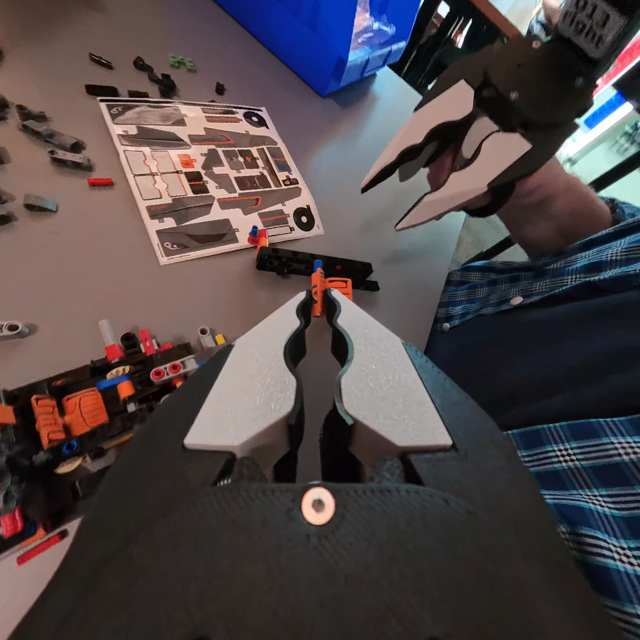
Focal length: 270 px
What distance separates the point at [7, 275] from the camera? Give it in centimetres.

16.0 cm

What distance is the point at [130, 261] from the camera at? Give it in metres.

0.190 m

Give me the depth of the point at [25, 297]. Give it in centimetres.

16.0 cm

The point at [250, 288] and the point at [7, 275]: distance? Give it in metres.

0.143 m

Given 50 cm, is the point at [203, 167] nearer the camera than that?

Yes

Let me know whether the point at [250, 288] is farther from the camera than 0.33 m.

No

